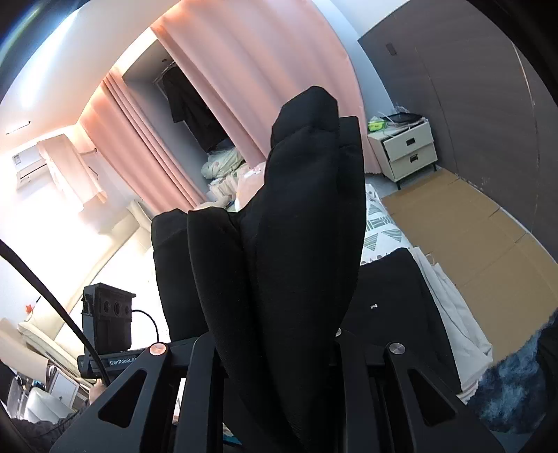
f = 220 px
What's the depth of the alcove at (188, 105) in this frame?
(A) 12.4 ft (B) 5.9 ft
B
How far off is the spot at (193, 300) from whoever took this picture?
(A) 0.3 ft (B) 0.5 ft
B
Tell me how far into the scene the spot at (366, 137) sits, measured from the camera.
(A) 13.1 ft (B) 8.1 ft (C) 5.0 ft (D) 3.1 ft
C
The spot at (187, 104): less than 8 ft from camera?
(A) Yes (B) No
A
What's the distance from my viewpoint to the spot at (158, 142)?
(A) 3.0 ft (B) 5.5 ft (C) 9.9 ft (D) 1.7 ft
B
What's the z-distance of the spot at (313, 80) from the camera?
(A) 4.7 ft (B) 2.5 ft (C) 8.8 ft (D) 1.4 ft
A
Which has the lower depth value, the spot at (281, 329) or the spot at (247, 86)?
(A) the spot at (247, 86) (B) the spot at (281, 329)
B
